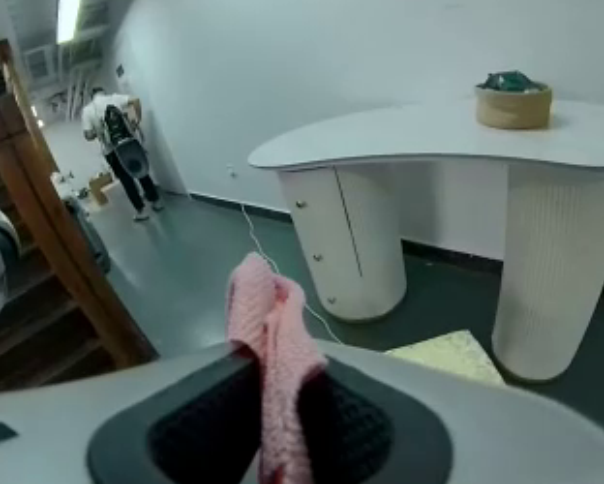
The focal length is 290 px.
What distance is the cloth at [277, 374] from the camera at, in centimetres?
I'd say 9.4 centimeters.
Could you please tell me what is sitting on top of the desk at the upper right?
A round tan basket with dark green material inside
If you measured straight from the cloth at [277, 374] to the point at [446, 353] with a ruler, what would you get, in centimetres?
Just about 58.5 centimeters.
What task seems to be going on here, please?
Picking up or moving a pink cloth
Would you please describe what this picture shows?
A gripper holds a pink cloth in a room with a curved white desk against the wall, wooden stairs on the left, and a person in the background.
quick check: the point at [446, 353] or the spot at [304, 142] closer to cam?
That would be the point at [446, 353].
